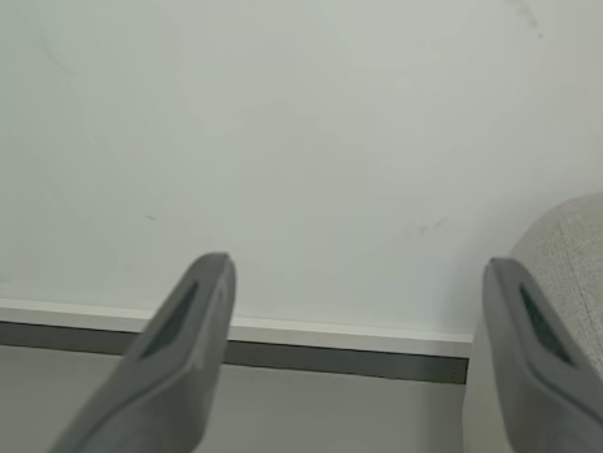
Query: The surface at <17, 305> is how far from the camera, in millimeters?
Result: Around 779 millimeters.
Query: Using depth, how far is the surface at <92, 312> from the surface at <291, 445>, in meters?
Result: Roughly 0.285 meters.
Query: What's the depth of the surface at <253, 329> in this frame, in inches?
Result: About 28.9 inches.
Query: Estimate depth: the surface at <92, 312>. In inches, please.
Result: Maybe 30.2 inches.
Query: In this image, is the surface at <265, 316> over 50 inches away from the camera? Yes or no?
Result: No
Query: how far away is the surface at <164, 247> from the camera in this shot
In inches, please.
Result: Roughly 27.9 inches.
